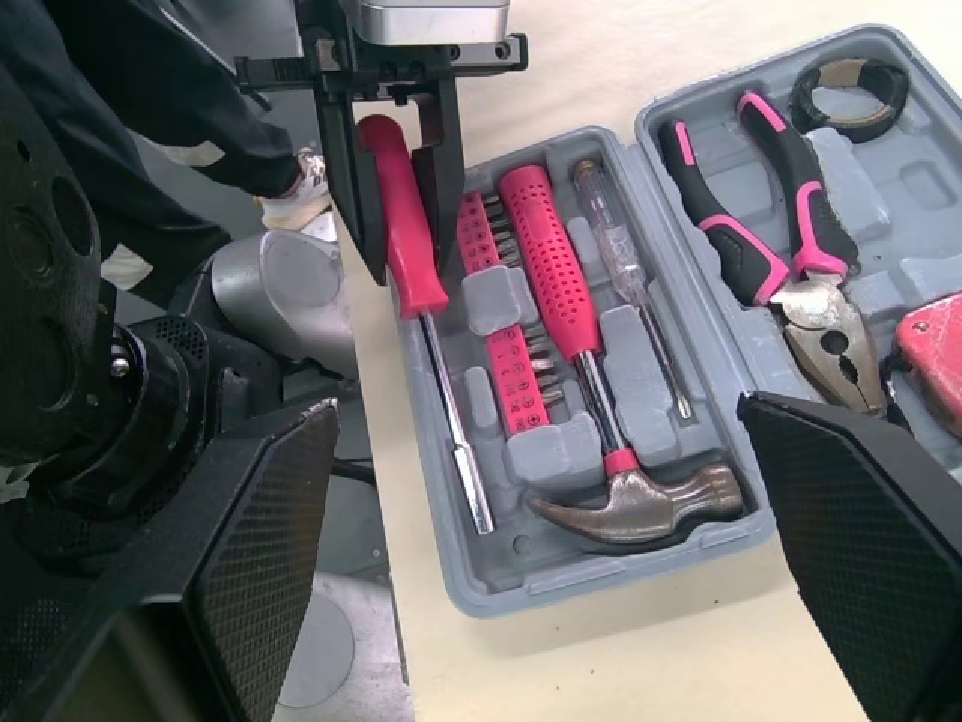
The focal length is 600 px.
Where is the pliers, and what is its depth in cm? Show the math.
Location: (827, 334)
Edges: (729, 287), (846, 233)
Size in the image = sqrt((846 - 729)**2 + (287 - 233)**2) = 129 px
Real size ~ 4.8 cm
Depth = focal length * real size / size in the image = 600 * 4.8 / 129 = 22.3 cm
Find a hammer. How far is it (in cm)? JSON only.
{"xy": [642, 510], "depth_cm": 21.1}
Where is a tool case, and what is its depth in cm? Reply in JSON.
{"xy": [899, 211], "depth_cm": 23.7}
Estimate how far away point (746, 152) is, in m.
0.267
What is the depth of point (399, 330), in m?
0.263
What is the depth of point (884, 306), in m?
0.220
